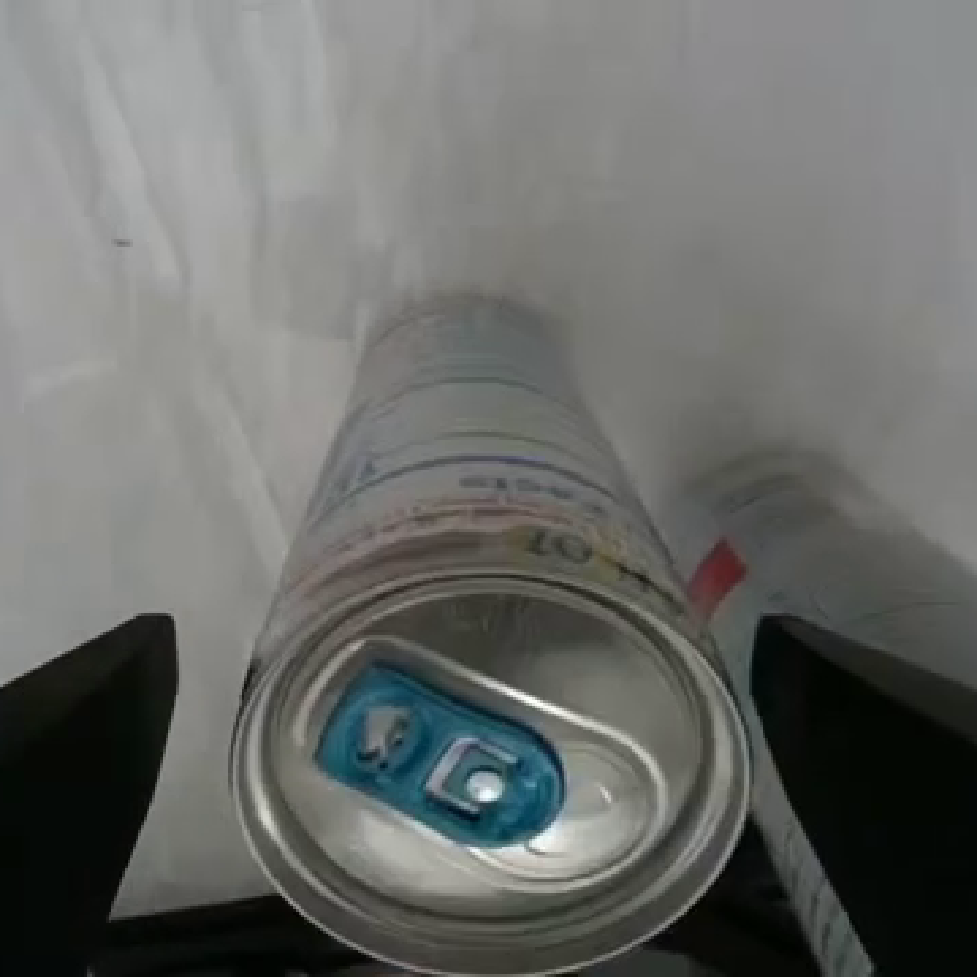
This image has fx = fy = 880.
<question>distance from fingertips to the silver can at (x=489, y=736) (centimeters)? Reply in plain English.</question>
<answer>Distance from the fingertips to the silver can at (x=489, y=736): 2.4 cm.</answer>
